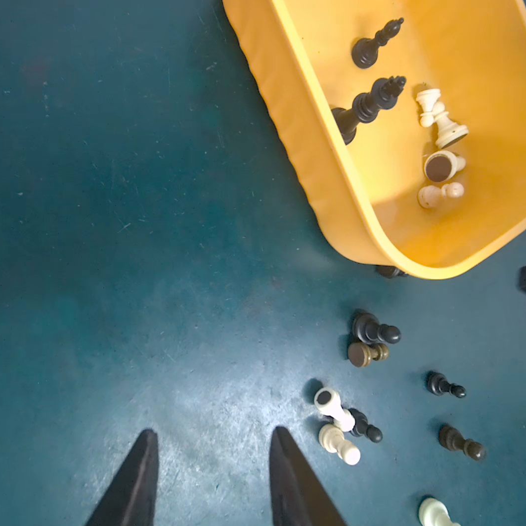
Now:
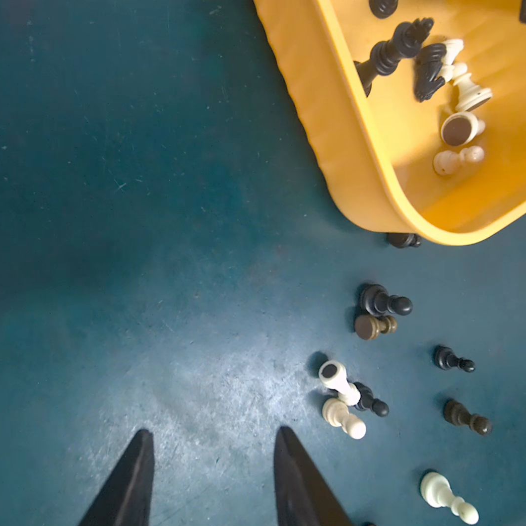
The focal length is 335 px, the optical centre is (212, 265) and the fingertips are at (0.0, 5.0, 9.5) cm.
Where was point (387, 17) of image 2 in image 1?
[368, 67]
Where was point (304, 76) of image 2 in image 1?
[292, 123]
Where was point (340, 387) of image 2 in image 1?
[335, 414]
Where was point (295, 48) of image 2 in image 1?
[283, 99]
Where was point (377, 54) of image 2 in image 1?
[358, 104]
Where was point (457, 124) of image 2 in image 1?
[438, 162]
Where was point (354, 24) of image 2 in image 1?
[338, 74]
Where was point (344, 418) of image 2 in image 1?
[339, 444]
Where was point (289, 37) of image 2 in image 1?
[278, 89]
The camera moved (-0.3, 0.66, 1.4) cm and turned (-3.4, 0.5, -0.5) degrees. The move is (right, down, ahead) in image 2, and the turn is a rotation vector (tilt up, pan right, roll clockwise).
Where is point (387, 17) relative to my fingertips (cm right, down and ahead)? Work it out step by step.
In image 1: (368, 67)
Lens distortion: small
Without the rotation = (368, 67) rotated by (3.4, -0.5, 0.5) degrees = (372, 41)
Parallax in y = 41 − 17 = 24 px
Pixels from centre = 41 − 265 = -224 px
Depth = (focal length × move down − pixels from centre × move ahead) / parallax = (335 × 0.66 − (-224) × 1.4) / 24 = (221.1 − (-313.6)) / 24 = 534.7 / 24 = 22.3 cm
Right of the camera ≈ 11.7 cm
Down from the camera ≈ -15.6 cm
Offset = (right, down, depth) − fingertips = (11.7, -15.6, 22.3) − (0.0, 5.0, 9.5) = (11.7, -20.6, 12.8) cm
Would the fingertips close on that exact spot? no
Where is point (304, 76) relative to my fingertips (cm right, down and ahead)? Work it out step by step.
In image 1: (292, 123)
Lens distortion: small
Without the rotation = (292, 123) rotated by (3.4, -0.5, 0.5) degrees = (292, 100)
Parallax in y = 100 − 76 = 24 px
Pixels from centre = 100 − 265 = -165 px
Depth = (focal length × move down − pixels from centre × move ahead) / parallax = (335 × 0.66 − (-165) × 1.4) / 24 = (221.1 − (-231)) / 24 = 452.1 / 24 = 18.8 cm
Right of the camera ≈ 5.2 cm
Down from the camera ≈ -10.0 cm
Offset = (right, down, depth) − fingertips = (5.2, -10.0, 18.8) − (0.0, 5.0, 9.5) = (5.2, -15.0, 9.3) cm
Would the fingertips close on that exact spot? no
